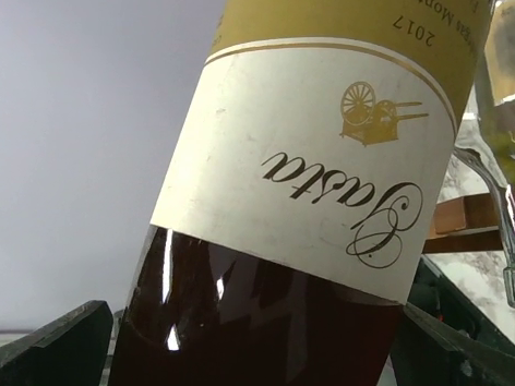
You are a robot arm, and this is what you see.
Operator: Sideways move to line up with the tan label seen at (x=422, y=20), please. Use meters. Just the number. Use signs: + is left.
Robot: -0.040
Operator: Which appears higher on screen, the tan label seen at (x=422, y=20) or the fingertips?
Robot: the tan label seen at (x=422, y=20)
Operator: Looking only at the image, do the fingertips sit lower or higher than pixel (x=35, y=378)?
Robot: higher
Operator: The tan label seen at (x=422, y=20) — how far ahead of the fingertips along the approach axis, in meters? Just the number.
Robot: 0.025
